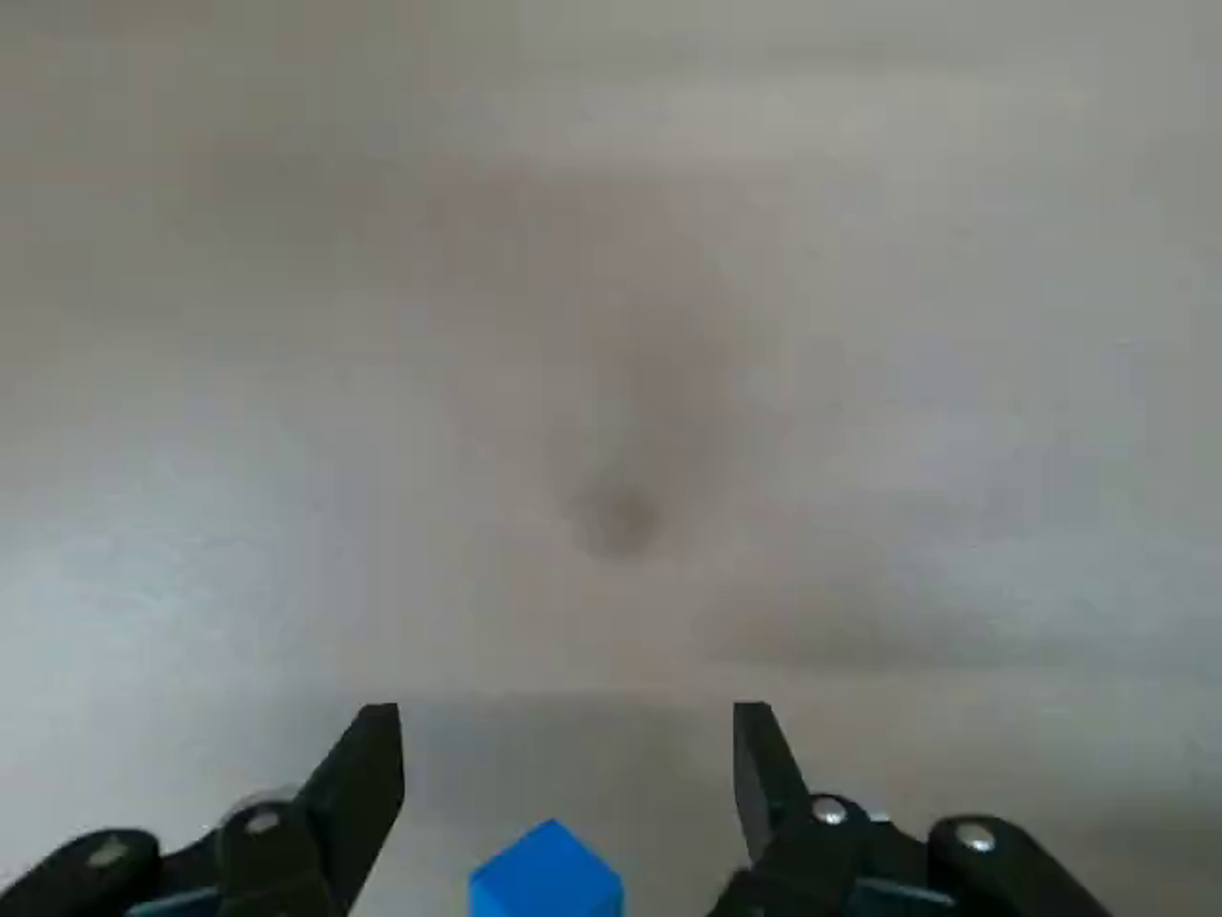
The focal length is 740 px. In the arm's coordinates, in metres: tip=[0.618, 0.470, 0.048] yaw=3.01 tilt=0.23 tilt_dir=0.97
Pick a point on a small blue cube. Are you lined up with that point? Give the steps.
Small blue cube: at (545, 877)
Where the gripper would land: (597, 621)
Error right in the picture ≈ 0.000 m
Error up in the picture ≈ -0.007 m
Picture right, in the arm's axes = (cos(yaw), sin(yaw)) = (cos(3.01), sin(3.01)) = (-0.991, 0.131)
Picture up, in the arm's axes = (-sin(yaw), cos(yaw)) = (-0.131, -0.991)
Move = error right × picture right + error up × picture up = 0.000 × (-0.991, 0.131) + (-0.007) × (-0.131, -0.991) = (0.001, 0.007) m
New position = tip + move = (0.618, 0.470) + (0.001, 0.007) = (0.619, 0.477) m
Distance to move = √(0.001² + 0.007²) = 0.007 m
Lined up (within 0.02 m)? 0.007 < 0.02, so yes
